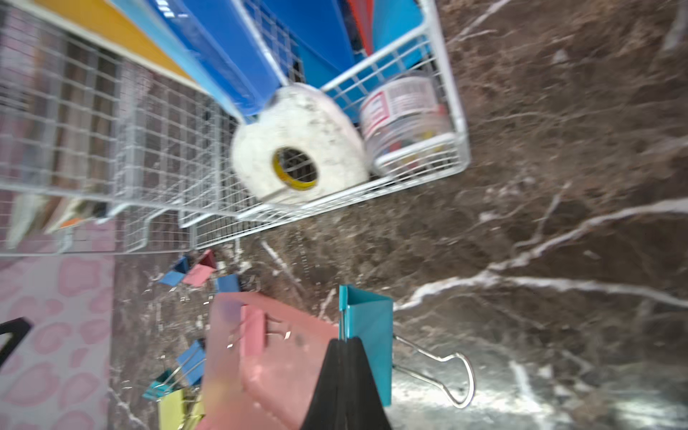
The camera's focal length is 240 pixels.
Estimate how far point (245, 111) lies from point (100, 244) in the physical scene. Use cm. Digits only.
74.1
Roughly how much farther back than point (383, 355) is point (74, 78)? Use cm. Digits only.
4.0
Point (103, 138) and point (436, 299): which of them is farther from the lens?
point (436, 299)
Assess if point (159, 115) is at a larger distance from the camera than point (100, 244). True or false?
False.
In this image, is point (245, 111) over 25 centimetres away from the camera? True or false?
False.
